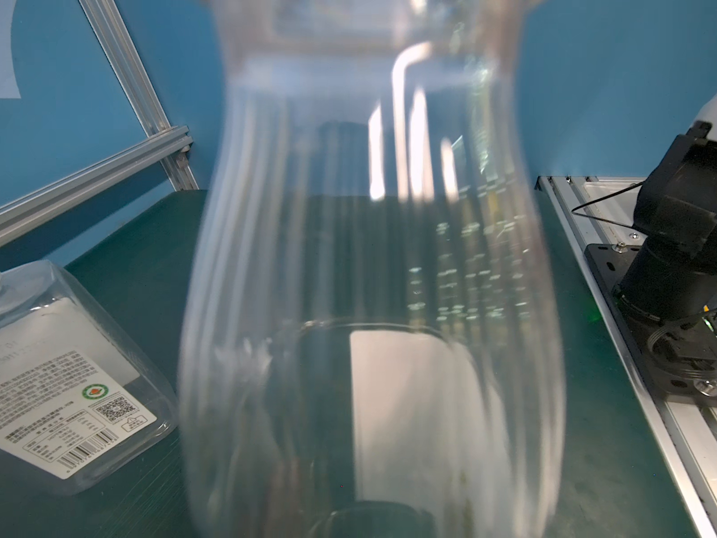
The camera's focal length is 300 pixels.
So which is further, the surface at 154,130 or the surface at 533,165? the surface at 154,130
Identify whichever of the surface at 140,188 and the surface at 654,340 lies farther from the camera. the surface at 140,188
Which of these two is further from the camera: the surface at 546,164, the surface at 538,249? the surface at 546,164
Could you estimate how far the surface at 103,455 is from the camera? 194 mm
